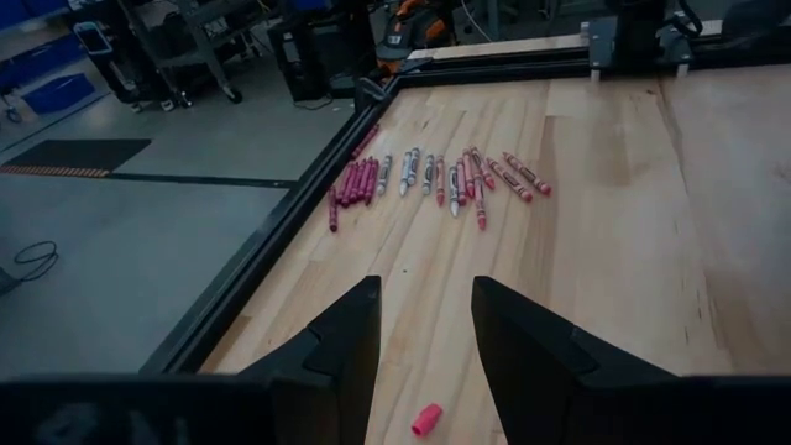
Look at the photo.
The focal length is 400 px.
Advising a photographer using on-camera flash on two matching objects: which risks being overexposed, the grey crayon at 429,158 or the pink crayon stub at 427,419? the pink crayon stub
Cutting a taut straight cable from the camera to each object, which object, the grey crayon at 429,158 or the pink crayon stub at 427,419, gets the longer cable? the grey crayon
